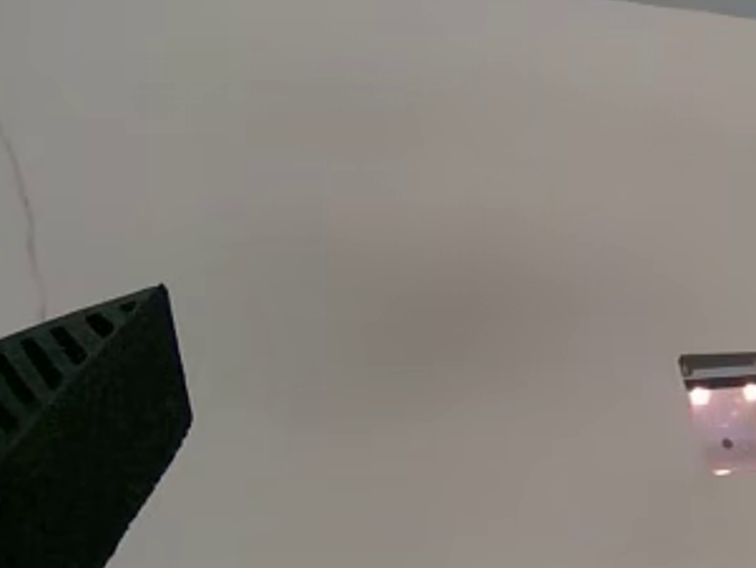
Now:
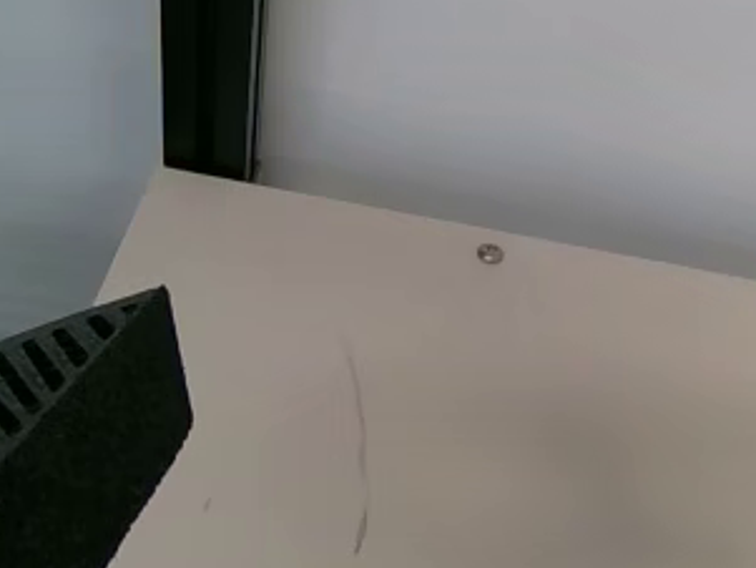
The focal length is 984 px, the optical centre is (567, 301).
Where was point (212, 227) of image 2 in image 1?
out of view
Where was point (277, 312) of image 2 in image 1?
out of view
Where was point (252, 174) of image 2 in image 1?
out of view
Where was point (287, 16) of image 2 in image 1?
out of view
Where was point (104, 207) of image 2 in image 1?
out of view
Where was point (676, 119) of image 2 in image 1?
out of view
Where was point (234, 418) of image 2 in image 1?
out of view
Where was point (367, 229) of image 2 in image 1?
out of view
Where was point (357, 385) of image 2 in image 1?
[14, 160]
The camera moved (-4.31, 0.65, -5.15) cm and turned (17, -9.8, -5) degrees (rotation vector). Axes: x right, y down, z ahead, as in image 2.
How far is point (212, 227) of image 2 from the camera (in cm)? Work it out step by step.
In image 1: out of view, so can't triangulate
Depth by eye ≈ 47.0 cm
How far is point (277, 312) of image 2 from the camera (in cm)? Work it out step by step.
In image 1: out of view, so can't triangulate
Depth by eye ≈ 44.3 cm
